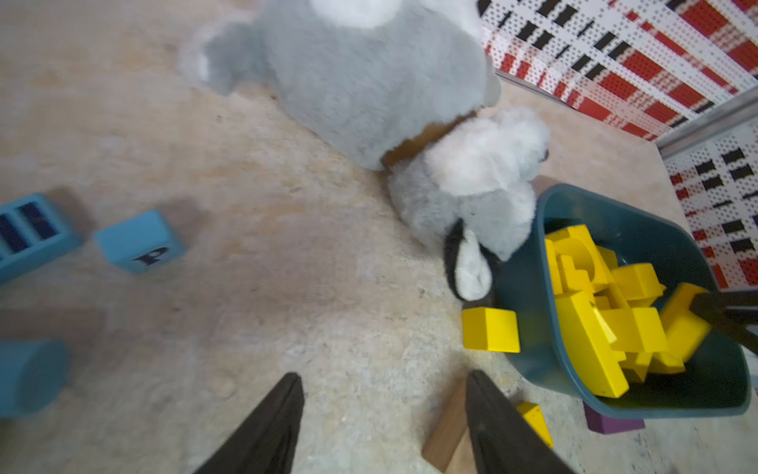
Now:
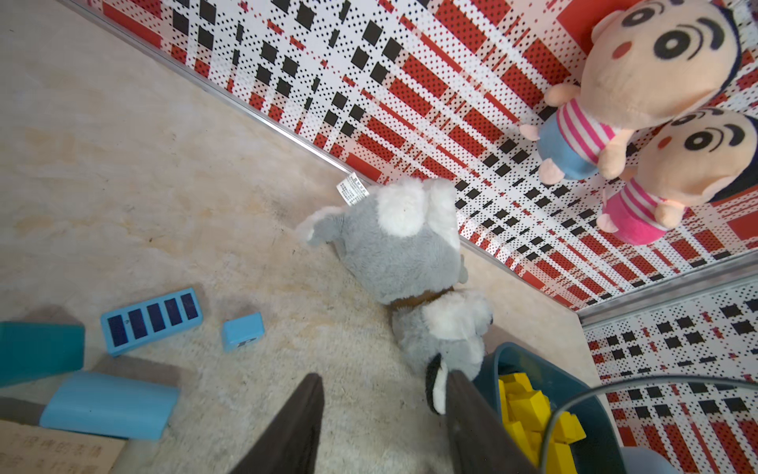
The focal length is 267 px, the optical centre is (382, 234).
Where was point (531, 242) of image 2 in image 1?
[595, 47]
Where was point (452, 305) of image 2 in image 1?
[475, 137]
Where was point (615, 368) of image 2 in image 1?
[705, 201]
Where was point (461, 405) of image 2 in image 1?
on the gripper
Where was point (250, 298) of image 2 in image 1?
[159, 195]
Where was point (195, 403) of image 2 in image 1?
[103, 349]
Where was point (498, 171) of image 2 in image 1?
out of view
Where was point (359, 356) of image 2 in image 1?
[350, 245]
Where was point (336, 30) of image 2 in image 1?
out of view
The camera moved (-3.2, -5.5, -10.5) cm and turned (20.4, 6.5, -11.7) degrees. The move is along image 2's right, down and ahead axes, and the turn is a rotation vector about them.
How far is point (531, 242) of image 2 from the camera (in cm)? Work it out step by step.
In image 1: (595, 47)
Lens distortion: small, but non-square pixels can throw off triangulation
Estimated depth ≈ 58.6 cm
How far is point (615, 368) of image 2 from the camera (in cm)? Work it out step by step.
In image 1: (705, 201)
Lens distortion: small, but non-square pixels can throw off triangulation
Estimated depth ≈ 63.0 cm
